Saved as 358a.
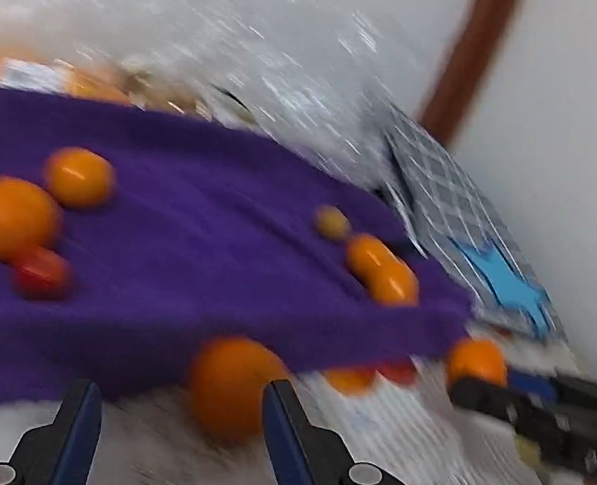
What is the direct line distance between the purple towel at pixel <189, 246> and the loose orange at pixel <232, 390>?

approx. 119mm

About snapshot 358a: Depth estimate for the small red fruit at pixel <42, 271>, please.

approx. 154mm

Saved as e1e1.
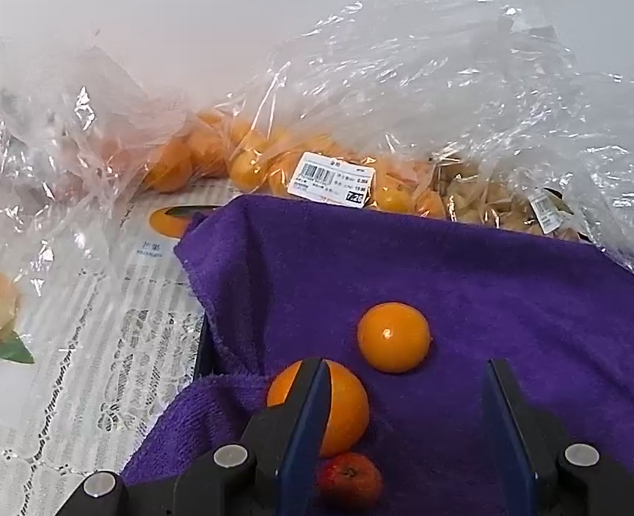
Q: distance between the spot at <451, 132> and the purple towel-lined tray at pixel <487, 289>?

approx. 150mm

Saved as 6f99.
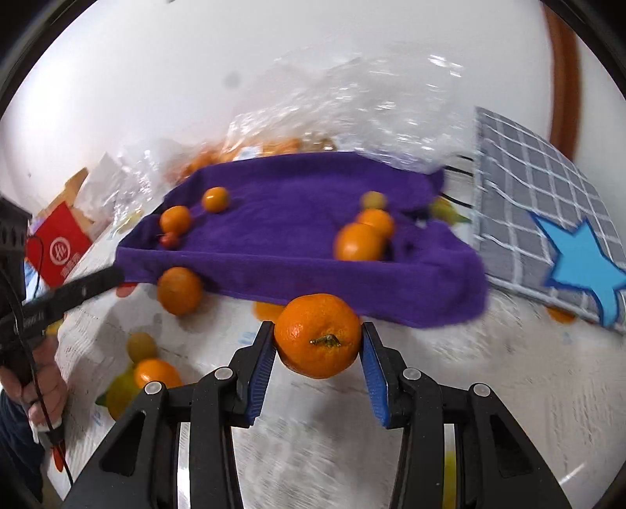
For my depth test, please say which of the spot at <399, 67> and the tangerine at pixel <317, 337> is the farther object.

the spot at <399, 67>

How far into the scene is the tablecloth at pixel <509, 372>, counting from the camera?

approx. 108mm

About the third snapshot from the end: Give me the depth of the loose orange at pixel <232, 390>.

approx. 148mm

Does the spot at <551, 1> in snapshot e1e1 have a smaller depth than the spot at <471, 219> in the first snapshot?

yes

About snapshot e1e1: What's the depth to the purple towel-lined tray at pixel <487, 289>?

approx. 281mm

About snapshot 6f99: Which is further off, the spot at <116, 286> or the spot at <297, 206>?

the spot at <297, 206>

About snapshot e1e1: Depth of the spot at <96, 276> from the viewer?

approx. 242mm

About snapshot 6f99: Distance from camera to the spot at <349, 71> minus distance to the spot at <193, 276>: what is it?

approx. 137mm

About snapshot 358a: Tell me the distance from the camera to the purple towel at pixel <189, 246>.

approx. 249mm

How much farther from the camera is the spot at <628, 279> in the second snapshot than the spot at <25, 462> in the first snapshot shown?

211mm

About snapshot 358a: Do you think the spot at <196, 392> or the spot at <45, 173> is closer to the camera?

the spot at <196, 392>

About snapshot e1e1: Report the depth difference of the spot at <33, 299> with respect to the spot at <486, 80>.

approx. -134mm

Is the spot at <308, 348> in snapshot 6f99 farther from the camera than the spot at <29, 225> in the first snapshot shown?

no

